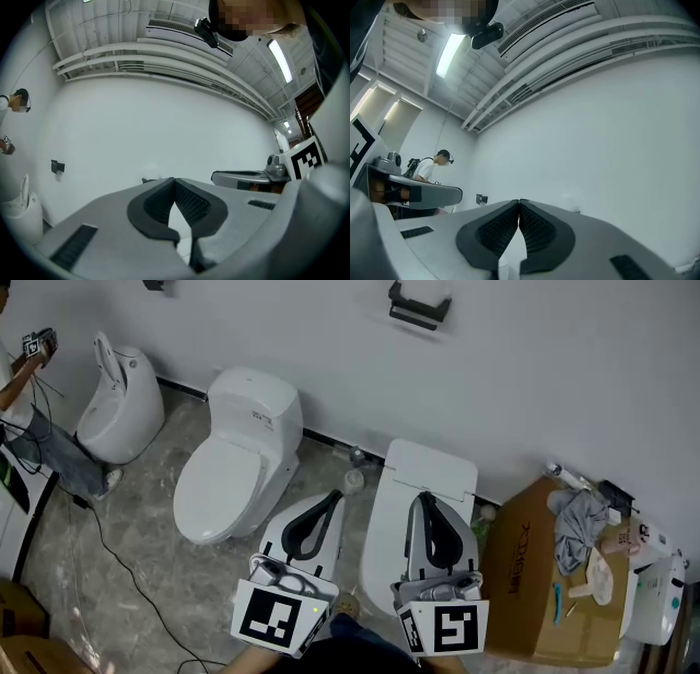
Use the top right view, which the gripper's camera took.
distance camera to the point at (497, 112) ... 2.24 meters
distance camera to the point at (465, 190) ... 1.72 meters
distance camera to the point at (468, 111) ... 2.25 meters
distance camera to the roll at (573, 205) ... 0.55 meters
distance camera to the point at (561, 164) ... 0.76 meters
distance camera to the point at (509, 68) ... 1.17 meters
